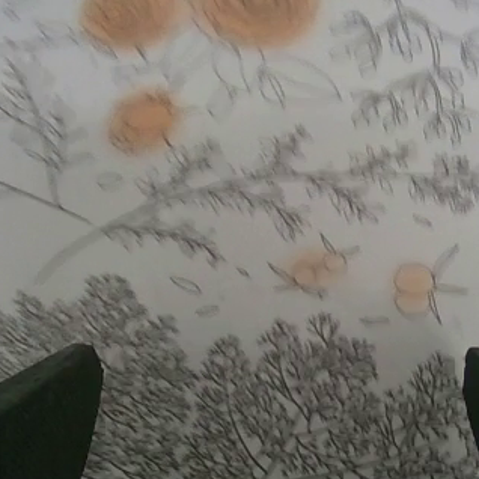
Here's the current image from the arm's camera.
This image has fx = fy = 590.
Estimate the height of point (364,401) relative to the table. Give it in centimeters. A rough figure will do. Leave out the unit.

0

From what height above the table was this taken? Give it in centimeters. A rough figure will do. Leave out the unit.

16

